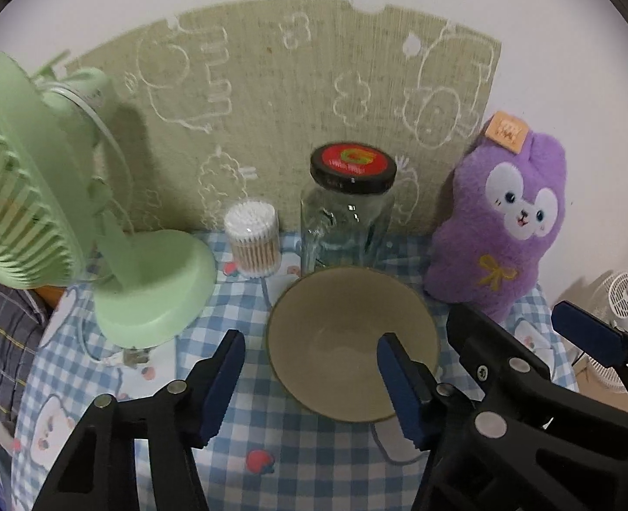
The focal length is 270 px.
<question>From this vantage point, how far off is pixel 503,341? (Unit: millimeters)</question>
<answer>Its depth is about 67 mm.</answer>
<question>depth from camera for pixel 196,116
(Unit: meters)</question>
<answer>Roughly 0.237 m from the viewpoint.</answer>
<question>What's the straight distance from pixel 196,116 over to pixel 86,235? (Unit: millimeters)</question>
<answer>approx 168 mm</answer>
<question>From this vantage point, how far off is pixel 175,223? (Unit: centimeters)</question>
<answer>Around 34.3 cm.</answer>
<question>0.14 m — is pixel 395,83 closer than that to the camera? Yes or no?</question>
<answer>no</answer>
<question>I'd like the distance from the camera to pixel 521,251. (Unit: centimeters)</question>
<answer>20.2 cm, roughly.</answer>
